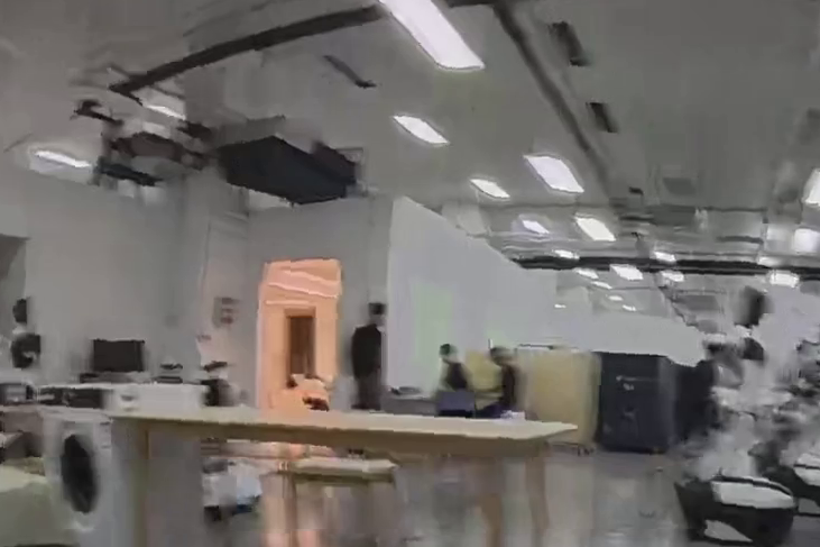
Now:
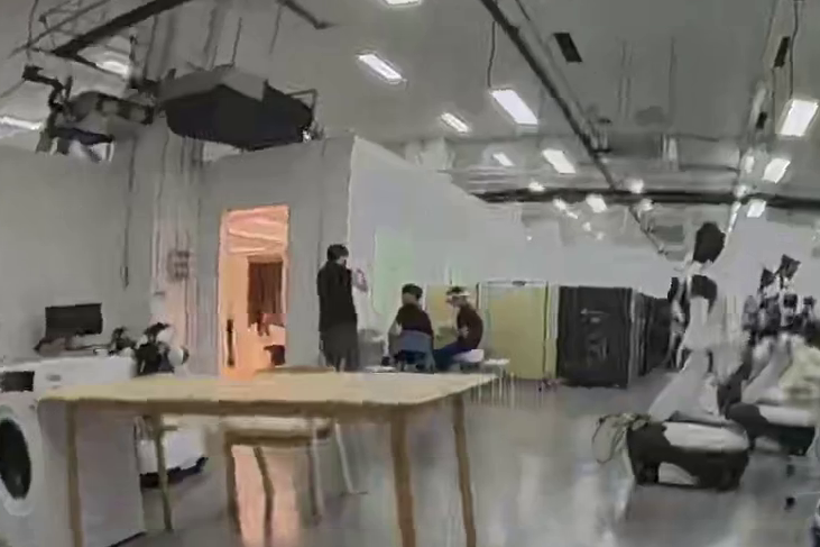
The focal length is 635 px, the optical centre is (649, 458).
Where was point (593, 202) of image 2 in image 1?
[625, 271]
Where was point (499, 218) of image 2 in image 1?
[533, 284]
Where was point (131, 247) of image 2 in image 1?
[178, 288]
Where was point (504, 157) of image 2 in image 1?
[538, 225]
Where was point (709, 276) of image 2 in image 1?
[755, 339]
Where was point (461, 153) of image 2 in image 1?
[496, 218]
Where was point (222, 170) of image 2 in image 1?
[267, 221]
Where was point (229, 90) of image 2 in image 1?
[280, 142]
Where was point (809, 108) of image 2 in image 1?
out of view
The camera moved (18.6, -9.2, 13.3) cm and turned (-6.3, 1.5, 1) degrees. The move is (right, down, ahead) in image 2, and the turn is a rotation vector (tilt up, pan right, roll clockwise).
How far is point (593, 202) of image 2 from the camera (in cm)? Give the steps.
In image 1: (625, 271)
Lens distortion: too large to triangulate
Estimated depth ≈ 785.1 cm
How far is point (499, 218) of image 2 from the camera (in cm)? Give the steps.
In image 1: (533, 284)
Lens distortion: too large to triangulate
Estimated depth ≈ 794.7 cm
